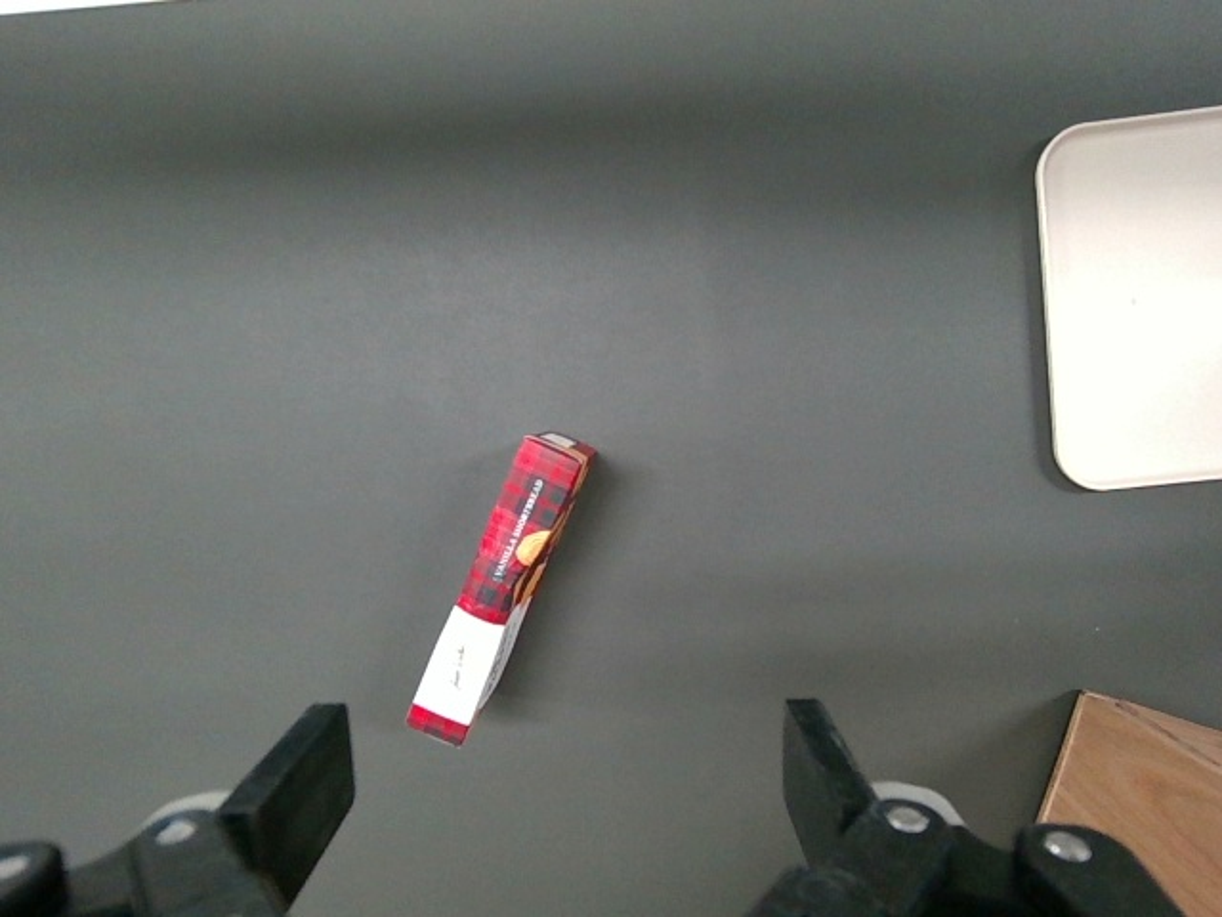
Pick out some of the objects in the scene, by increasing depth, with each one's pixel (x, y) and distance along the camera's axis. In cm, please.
red and white box: [529, 514]; 48.6 cm
wooden block: [1148, 780]; 48.9 cm
white plastic tray: [1131, 211]; 54.6 cm

